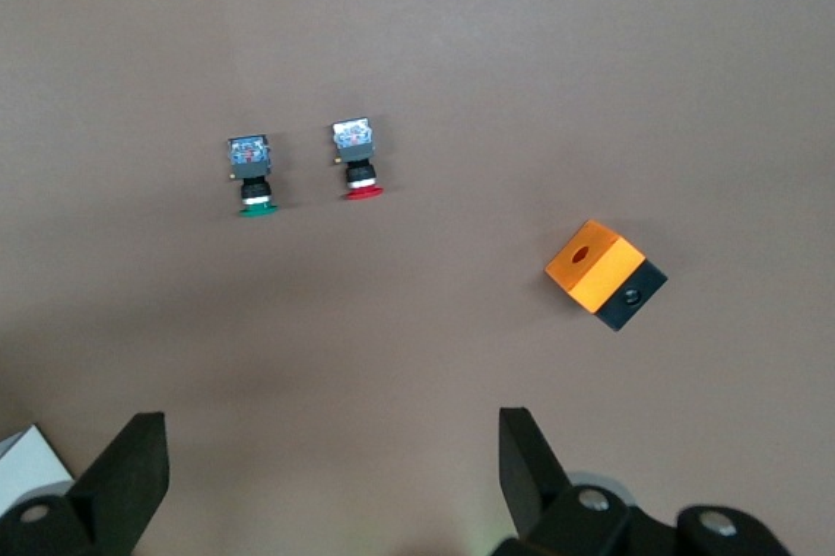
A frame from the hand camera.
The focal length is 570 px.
The horizontal offset in the image from the tool tip to the orange block is 225 mm right.
The forward distance from the fingertips along the gripper's axis to the orange block is 360 mm.
